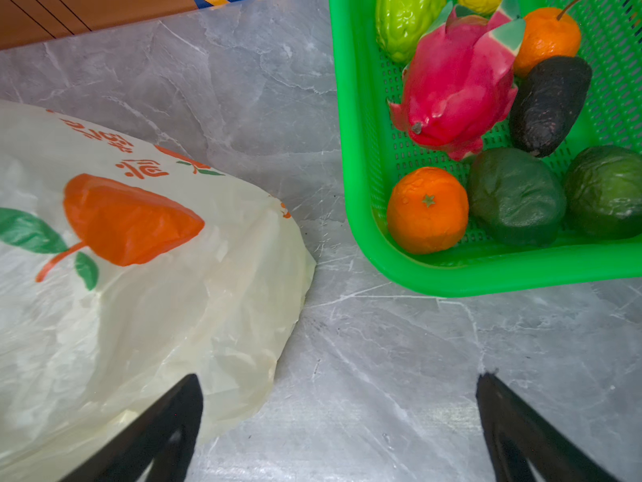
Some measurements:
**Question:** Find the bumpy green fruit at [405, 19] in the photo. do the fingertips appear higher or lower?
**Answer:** Lower

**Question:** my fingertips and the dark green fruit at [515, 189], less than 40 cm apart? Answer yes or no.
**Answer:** Yes

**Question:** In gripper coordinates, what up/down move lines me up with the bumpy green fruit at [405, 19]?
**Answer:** 14.3 cm up

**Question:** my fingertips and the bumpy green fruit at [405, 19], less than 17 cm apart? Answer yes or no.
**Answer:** No

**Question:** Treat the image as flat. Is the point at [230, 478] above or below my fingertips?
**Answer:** Below

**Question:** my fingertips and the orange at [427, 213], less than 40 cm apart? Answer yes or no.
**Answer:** Yes

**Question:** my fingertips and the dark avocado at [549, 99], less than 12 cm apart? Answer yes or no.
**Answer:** No

